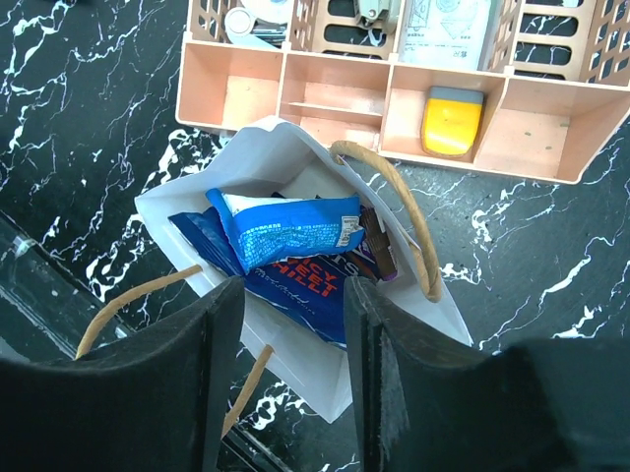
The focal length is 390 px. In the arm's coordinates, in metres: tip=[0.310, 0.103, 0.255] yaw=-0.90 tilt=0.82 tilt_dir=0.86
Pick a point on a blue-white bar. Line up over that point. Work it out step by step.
Blue-white bar: pixel (285, 228)
Where the gripper would land: (332, 251)
Error right in the image ≈ -0.024 m
Error up in the image ≈ 0.016 m
Image right, in the arm's axes = (cos(yaw), sin(yaw)) = (cos(-0.90), sin(-0.90)) = (0.622, -0.783)
Image up, in the arm's axes = (-sin(yaw), cos(yaw)) = (0.783, 0.622)
Move = error right × image right + error up × image up = -0.024 × (0.622, -0.783) + 0.016 × (0.783, 0.622) = (-0.002, 0.029) m
New position = tip + move = (0.310, 0.103) + (-0.002, 0.029) = (0.308, 0.132) m
Distance to move = √((-0.002)² + 0.029²) = 0.029 m
Already lined up (within 0.02 m)? 0.029 ≥ 0.02, so no
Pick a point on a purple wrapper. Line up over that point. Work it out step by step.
Purple wrapper: pixel (379, 250)
Where the gripper would land: (332, 251)
Error right in the image ≈ 0.032 m
Error up in the image ≈ -0.002 m
Image right, in the arm's axes = (cos(yaw), sin(yaw)) = (cos(-0.90), sin(-0.90)) = (0.622, -0.783)
Image up, in the arm's axes = (-sin(yaw), cos(yaw)) = (0.783, 0.622)
Move = error right × image right + error up × image up = 0.032 × (0.622, -0.783) + (-0.002) × (0.783, 0.622) = (0.018, -0.026) m
New position = tip + move = (0.310, 0.103) + (0.018, -0.026) = (0.328, 0.077) m
Distance to move = √(0.018² + (-0.026)²) = 0.032 m
Already lined up (within 0.02 m)? 0.032 ≥ 0.02, so no
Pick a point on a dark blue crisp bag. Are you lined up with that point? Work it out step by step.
Dark blue crisp bag: pixel (306, 285)
Where the gripper would land: (332, 251)
Error right in the image ≈ -0.015 m
Error up in the image ≈ -0.022 m
Image right, in the arm's axes = (cos(yaw), sin(yaw)) = (cos(-0.90), sin(-0.90)) = (0.622, -0.783)
Image up, in the arm's axes = (-sin(yaw), cos(yaw)) = (0.783, 0.622)
Move = error right × image right + error up × image up = -0.015 × (0.622, -0.783) + (-0.022) × (0.783, 0.622) = (-0.027, -0.002) m
New position = tip + move = (0.310, 0.103) + (-0.027, -0.002) = (0.283, 0.101) m
Distance to move = √((-0.027)² + (-0.002)²) = 0.027 m
Lined up (within 0.02 m)? 0.027 ≥ 0.02, so no
